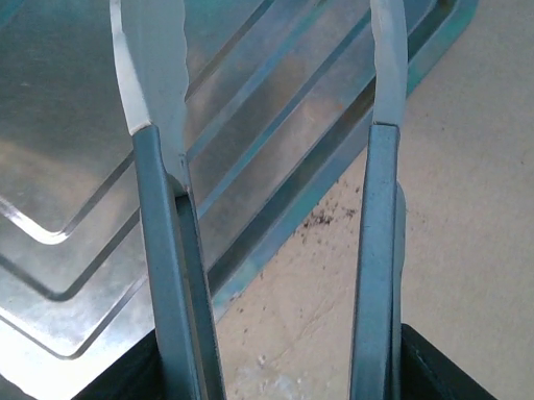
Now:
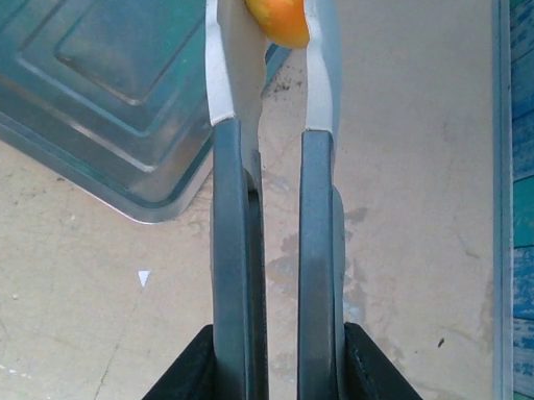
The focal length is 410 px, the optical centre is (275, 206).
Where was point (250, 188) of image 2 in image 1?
on the gripper
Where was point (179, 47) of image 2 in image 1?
hidden
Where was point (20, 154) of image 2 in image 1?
out of view
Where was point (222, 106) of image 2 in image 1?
moved
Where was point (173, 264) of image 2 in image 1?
out of view
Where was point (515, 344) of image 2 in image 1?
out of view
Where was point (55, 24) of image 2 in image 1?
out of view
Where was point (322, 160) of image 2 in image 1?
moved
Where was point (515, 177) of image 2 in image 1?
out of view
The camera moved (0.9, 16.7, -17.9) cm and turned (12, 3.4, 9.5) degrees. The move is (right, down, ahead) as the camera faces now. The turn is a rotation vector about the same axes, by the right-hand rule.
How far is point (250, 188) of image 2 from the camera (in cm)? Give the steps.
In image 1: it moves with the camera, so can't triangulate
Depth ≈ 9.3 cm
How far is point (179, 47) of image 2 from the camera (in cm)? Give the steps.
In image 1: hidden, so can't triangulate
Depth ≈ 38.2 cm
